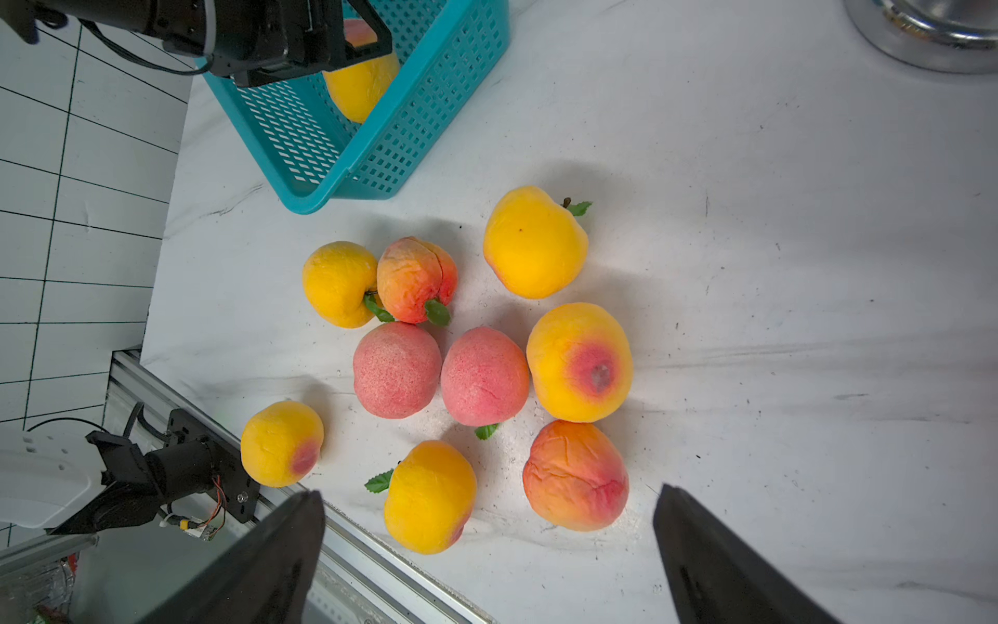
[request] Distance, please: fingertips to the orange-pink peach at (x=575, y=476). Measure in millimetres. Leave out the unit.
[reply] 153
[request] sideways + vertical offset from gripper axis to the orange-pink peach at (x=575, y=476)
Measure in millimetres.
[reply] 57 to the right / 104 down
